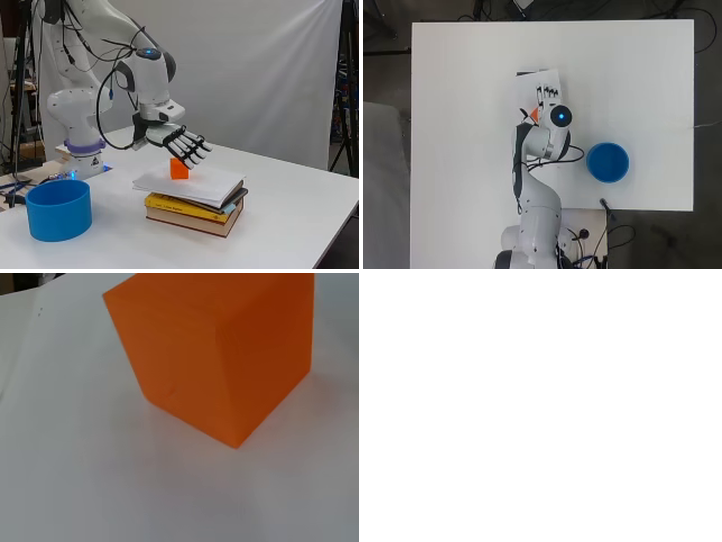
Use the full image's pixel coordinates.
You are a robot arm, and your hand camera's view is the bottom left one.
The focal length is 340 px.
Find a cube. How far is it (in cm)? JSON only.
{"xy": [219, 351], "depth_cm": 20.1}
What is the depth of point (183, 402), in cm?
26.2
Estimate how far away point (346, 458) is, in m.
0.23
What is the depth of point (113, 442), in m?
0.28
